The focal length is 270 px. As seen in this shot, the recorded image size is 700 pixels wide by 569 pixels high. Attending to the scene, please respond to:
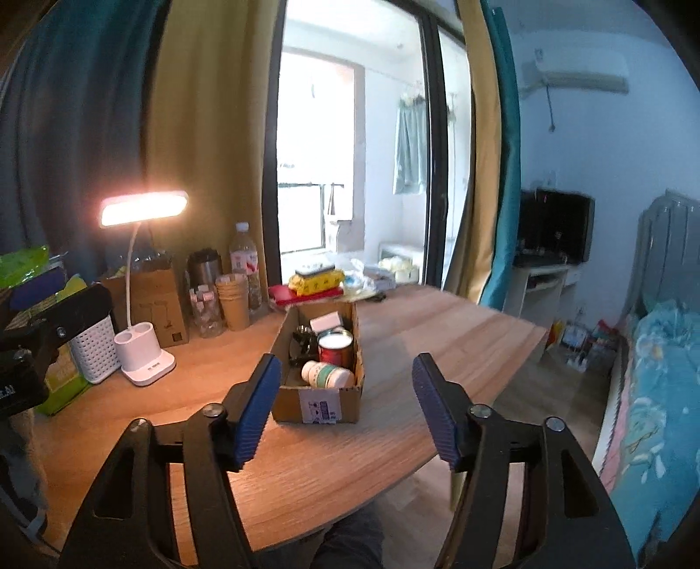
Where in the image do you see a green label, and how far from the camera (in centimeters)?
(327, 374), 35.1 centimeters

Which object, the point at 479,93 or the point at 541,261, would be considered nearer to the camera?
the point at 479,93

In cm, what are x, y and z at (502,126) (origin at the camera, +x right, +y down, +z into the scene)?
(73.2, -74.2, 94.0)

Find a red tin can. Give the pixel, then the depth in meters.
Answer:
(335,348), 0.391 meters

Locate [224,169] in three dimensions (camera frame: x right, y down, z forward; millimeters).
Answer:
(-296, -286, 570)

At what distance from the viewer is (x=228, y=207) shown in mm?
605

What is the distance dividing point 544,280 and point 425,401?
1.56 metres

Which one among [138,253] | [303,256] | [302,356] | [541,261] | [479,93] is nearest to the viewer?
[302,356]

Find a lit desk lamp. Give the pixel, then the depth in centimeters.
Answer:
[145, 363], 38.5 centimeters

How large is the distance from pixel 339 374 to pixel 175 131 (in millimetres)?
638

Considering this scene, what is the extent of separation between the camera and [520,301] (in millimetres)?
1106

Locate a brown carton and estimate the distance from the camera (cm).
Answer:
(153, 302), 44.2 cm

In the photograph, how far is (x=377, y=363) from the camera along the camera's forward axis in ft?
1.48

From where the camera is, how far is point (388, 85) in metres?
1.93

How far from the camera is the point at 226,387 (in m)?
0.38

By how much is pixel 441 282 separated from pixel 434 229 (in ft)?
0.96

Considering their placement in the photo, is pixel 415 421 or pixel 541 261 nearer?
pixel 415 421

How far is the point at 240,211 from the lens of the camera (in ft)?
2.00

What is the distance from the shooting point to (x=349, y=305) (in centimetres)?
54.1

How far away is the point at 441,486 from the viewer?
77.1cm

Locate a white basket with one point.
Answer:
(94,352)

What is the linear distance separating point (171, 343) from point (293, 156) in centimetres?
212.3

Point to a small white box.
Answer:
(326, 323)
